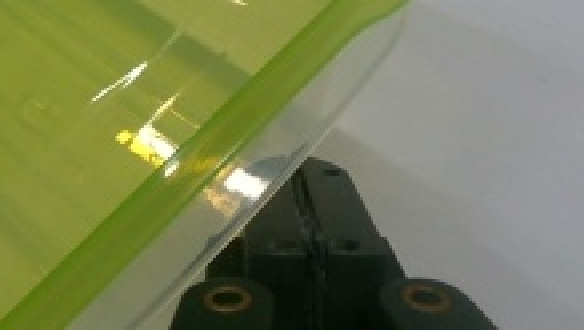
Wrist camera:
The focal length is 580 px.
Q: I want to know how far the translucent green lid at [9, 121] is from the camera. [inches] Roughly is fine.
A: 6 inches
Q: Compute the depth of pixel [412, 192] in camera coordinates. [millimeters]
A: 133 millimeters
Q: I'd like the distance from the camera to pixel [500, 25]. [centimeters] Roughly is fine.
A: 15 centimeters
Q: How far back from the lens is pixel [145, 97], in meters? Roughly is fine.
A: 0.14 meters
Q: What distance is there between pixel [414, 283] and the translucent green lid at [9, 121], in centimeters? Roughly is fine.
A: 12 centimeters
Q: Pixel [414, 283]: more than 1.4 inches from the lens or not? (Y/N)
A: Y
